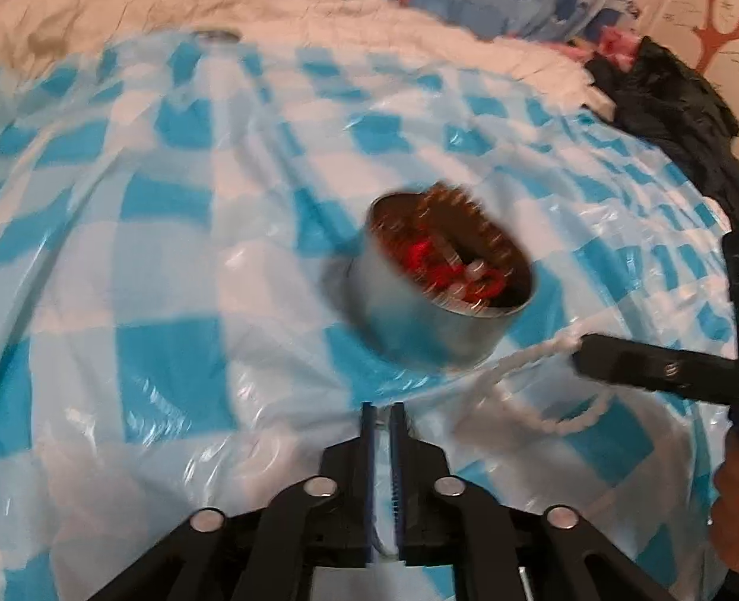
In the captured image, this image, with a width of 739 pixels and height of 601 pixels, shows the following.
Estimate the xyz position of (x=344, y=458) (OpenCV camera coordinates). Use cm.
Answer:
(-0.7, 4.2, 9.2)

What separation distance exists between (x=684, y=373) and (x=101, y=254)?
264mm

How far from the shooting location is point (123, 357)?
14.0 centimetres

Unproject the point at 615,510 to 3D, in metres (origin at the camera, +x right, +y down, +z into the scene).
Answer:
(0.137, 0.114, 0.145)

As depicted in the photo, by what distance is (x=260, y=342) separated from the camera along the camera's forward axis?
159 millimetres

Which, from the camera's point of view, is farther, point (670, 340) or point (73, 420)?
point (670, 340)

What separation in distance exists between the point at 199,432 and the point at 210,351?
0.037 m

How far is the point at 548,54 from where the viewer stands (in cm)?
80.1

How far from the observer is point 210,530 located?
0.061m

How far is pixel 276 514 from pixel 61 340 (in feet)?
0.484

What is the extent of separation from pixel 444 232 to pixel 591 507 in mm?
186

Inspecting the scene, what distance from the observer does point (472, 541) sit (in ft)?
0.191

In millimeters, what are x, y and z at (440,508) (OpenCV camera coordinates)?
(16, 47, 72)

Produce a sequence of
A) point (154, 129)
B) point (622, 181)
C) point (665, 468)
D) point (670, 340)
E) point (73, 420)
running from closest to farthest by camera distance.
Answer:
point (73, 420) → point (665, 468) → point (154, 129) → point (670, 340) → point (622, 181)

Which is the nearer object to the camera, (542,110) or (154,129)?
(154,129)

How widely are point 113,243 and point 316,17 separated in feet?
2.197

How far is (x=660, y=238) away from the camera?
13.91 inches

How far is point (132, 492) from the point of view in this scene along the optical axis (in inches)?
4.62

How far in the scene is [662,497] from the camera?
15.0cm

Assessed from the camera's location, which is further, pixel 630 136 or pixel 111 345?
pixel 630 136

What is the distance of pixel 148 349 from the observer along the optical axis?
14.5 cm

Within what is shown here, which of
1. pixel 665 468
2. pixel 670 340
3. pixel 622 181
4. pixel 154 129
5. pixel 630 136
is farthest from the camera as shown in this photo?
pixel 630 136

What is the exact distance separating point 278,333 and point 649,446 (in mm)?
233
